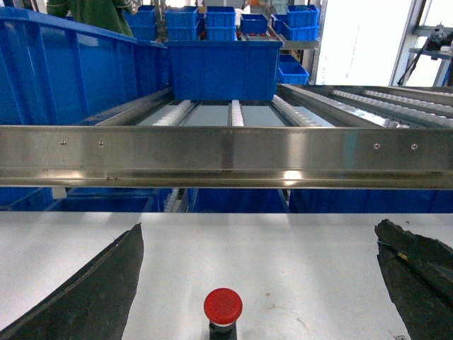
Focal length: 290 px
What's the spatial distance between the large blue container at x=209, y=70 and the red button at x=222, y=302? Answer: roughly 73.0 cm
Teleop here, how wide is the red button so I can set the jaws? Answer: roughly 3.7 cm
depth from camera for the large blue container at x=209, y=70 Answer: roughly 85.9 cm
